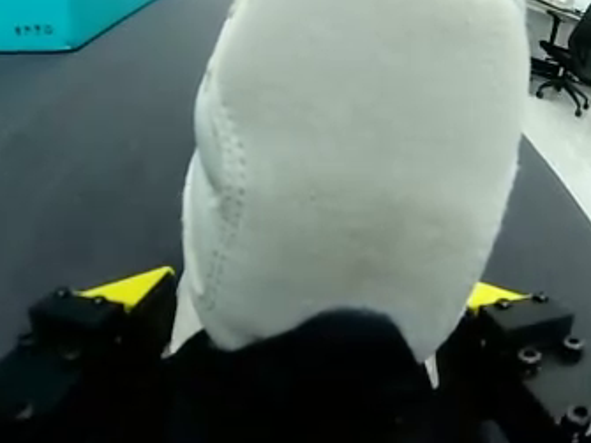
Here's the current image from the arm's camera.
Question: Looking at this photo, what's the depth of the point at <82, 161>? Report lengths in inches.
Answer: 6.9 inches

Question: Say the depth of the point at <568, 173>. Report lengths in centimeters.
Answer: 165.1 centimeters

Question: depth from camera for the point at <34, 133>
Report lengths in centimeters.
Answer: 18.6 centimeters

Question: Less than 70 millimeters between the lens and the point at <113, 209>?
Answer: no

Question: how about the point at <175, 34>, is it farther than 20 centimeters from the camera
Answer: yes

